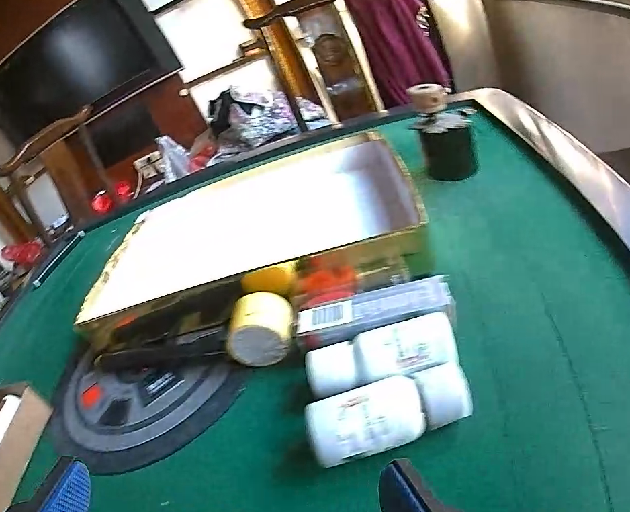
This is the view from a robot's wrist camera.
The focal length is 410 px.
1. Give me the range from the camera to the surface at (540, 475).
About 0.16 m
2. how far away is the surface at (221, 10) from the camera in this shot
About 1.91 m
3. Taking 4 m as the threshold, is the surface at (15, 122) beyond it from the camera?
Nope
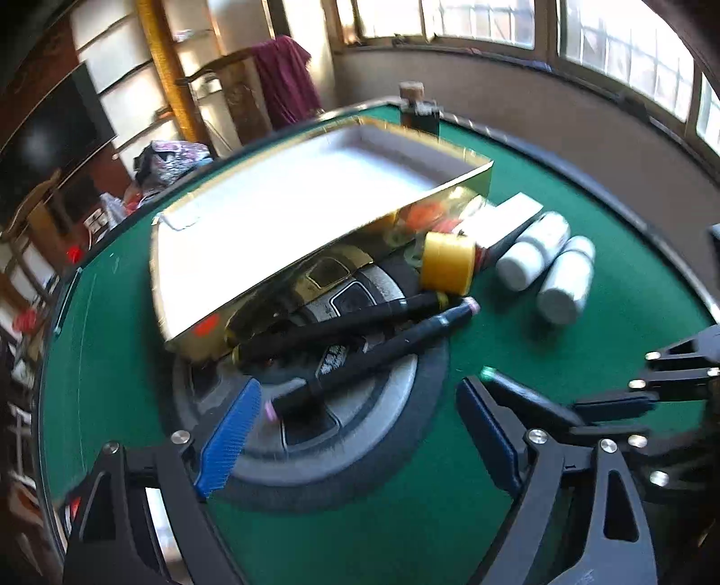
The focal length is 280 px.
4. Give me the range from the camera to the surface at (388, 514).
About 0.12 m
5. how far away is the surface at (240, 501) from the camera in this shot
About 0.12 m
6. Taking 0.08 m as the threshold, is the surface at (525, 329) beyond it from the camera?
Yep
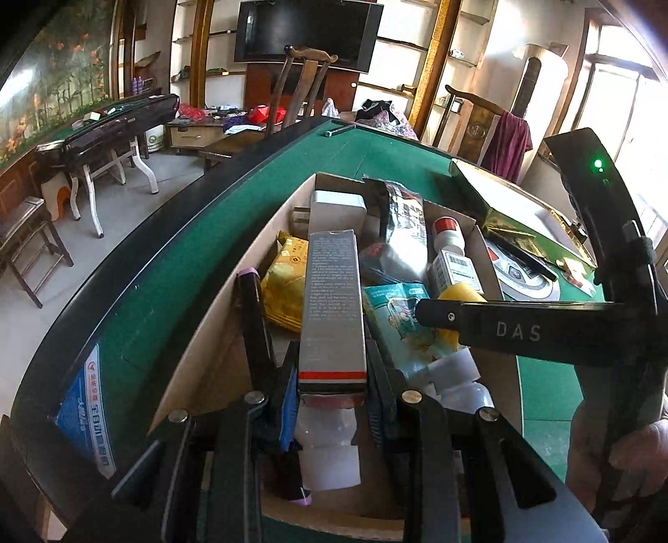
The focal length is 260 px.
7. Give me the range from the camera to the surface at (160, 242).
About 0.21 m
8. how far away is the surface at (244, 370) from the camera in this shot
About 0.15 m
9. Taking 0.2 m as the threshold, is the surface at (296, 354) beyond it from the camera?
Nope
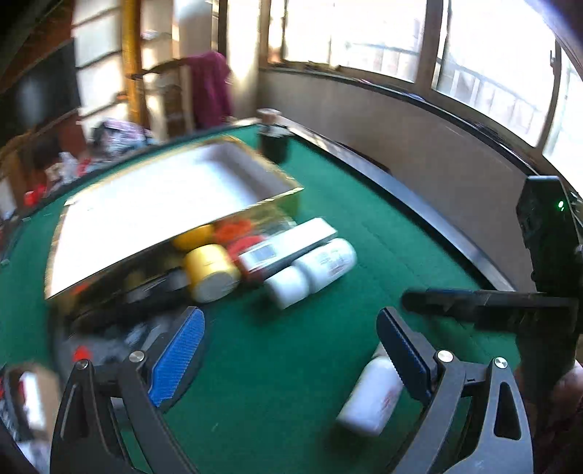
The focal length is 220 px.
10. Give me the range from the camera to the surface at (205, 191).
About 0.31 m
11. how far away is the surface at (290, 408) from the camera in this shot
About 0.13 m
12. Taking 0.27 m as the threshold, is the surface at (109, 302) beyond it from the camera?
Nope
